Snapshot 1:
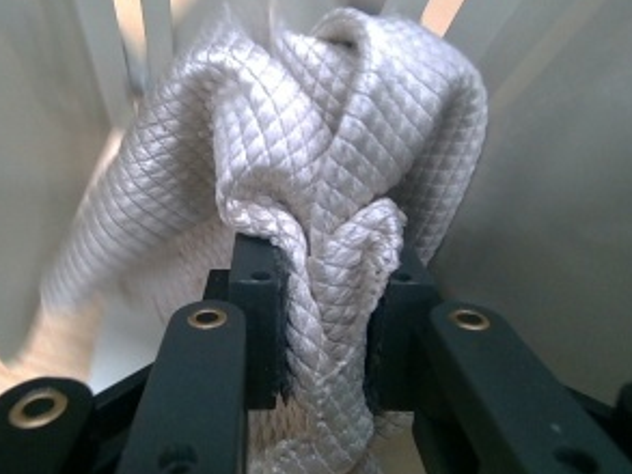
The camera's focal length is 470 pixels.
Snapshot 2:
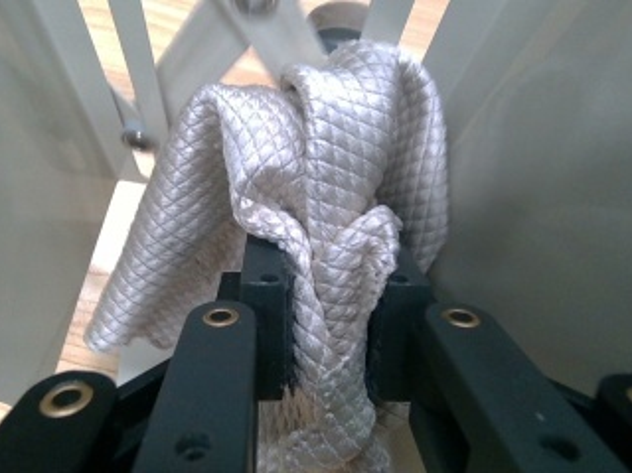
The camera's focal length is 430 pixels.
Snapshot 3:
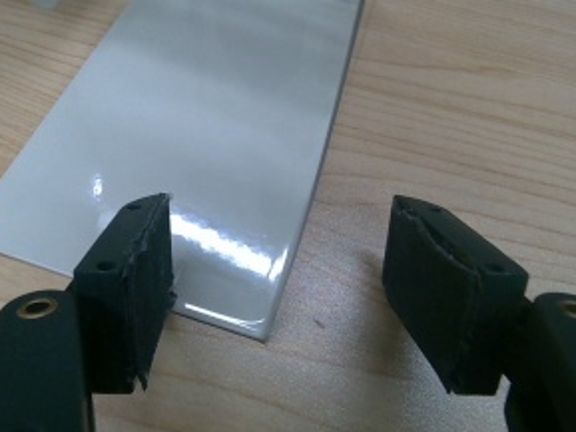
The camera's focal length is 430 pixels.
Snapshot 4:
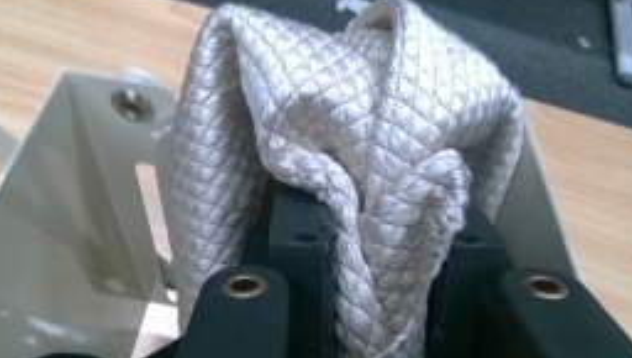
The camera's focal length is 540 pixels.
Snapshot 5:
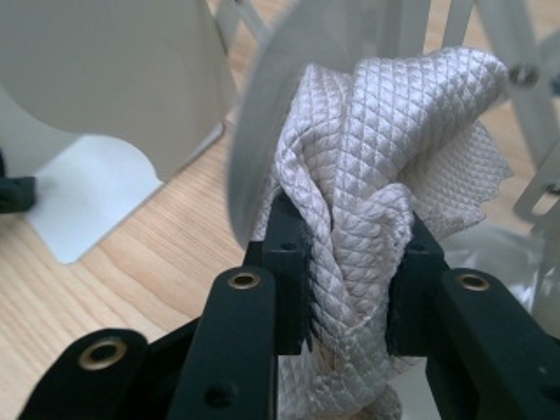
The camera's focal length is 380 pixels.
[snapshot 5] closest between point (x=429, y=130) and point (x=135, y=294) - point (x=429, y=130)
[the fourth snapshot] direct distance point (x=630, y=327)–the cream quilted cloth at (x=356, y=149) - 10.0 in
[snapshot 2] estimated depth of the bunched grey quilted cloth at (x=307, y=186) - 3.3 in
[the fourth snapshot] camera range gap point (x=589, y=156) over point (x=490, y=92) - 9.8 in
